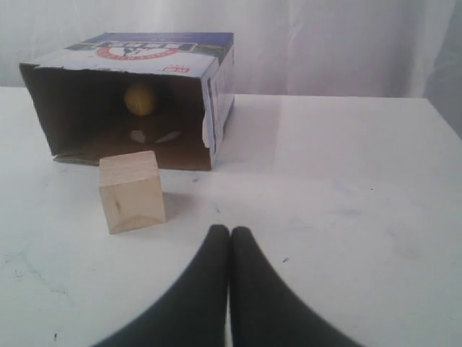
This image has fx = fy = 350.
lateral gap to the box near (129, 71): Left by 119 mm.
axial distance tip to the box near (129, 71): 348 mm.
